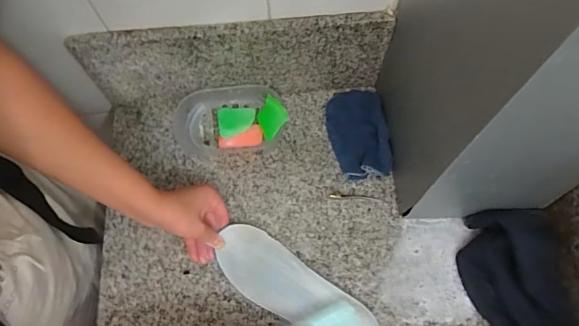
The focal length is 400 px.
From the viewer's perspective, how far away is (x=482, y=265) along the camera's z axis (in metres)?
0.522

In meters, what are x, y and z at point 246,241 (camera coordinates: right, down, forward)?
(-0.058, 0.106, 0.541)

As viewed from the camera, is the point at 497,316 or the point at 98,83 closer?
the point at 497,316

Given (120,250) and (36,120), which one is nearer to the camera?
(36,120)

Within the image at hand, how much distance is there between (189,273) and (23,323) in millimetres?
192

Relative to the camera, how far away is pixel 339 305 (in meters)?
0.500

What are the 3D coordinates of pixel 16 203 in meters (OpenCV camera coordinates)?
(-0.271, 0.041, 0.400)

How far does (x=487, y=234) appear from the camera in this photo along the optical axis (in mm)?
534

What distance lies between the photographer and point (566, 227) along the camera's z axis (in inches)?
19.26

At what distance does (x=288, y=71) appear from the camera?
0.585 m

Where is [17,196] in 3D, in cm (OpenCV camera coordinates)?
(-27.4, 3.4, 40.5)

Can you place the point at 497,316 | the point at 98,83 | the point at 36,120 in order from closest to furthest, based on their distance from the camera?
the point at 36,120
the point at 497,316
the point at 98,83

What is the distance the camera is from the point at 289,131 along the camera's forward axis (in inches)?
24.25

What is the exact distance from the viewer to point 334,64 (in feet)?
1.916

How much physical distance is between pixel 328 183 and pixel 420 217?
0.136 m

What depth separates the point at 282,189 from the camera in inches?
22.86

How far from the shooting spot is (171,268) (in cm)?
53.9

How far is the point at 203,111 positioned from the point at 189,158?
0.237 feet

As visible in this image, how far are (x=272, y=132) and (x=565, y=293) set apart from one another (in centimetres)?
42.2

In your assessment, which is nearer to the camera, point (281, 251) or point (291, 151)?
point (281, 251)

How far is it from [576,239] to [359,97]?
334 millimetres

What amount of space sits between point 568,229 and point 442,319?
187mm

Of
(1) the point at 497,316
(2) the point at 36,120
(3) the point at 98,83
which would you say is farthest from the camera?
(3) the point at 98,83
